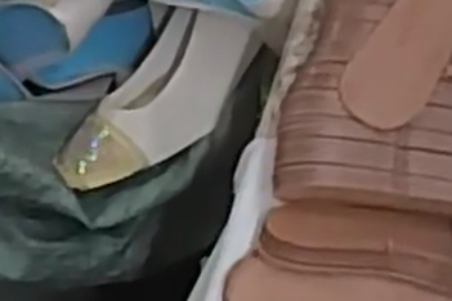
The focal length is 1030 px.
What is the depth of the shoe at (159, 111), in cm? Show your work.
Edge pixels: (227, 15), (82, 191)
Actual size parallel to the image plane ≈ 19.9 cm
Apparent size = √((227 - 82)² + (191 - 15)²) = 228 px
Distance = focal length × actual size / apparent size = 1030 × 19.9 / 228 = 89.9 cm
